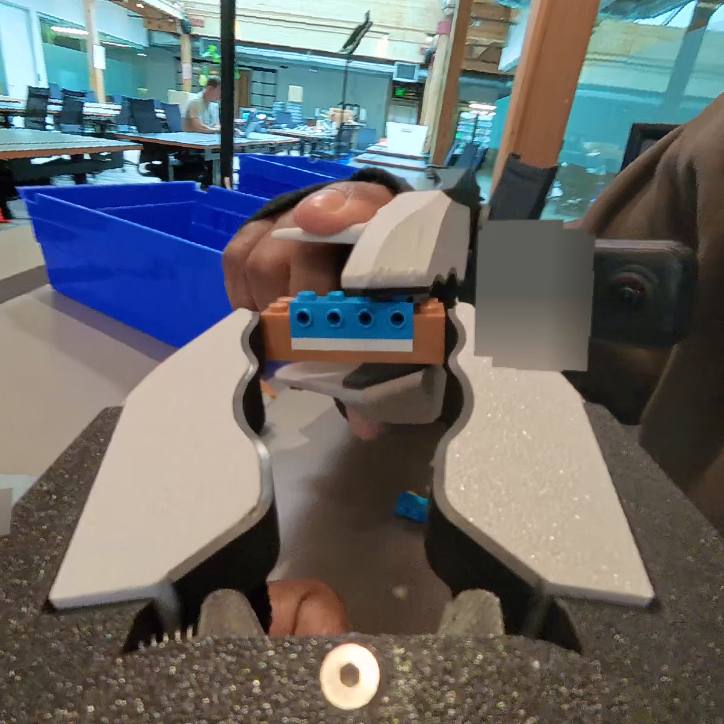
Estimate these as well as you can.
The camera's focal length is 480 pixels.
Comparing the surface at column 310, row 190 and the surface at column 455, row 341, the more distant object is the surface at column 310, row 190.
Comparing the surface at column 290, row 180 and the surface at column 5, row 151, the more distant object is the surface at column 5, row 151.
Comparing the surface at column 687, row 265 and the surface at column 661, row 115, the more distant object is the surface at column 661, row 115.
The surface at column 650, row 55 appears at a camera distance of 404 centimeters.
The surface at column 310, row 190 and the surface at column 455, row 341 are 12 centimeters apart.
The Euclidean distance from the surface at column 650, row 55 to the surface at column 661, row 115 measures 60 centimeters.
